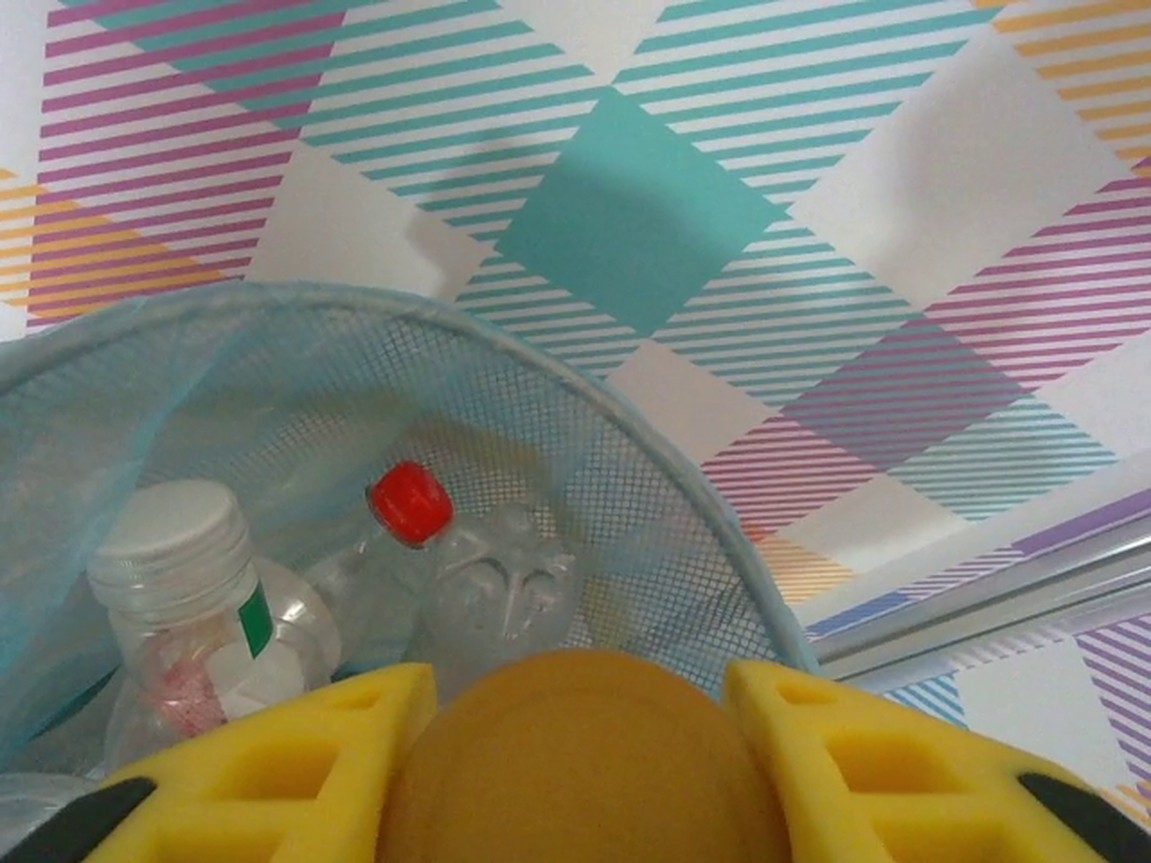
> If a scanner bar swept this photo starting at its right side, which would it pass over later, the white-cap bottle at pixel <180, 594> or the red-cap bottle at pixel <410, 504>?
The white-cap bottle
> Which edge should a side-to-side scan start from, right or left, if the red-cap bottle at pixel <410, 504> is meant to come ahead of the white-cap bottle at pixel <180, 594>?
Right
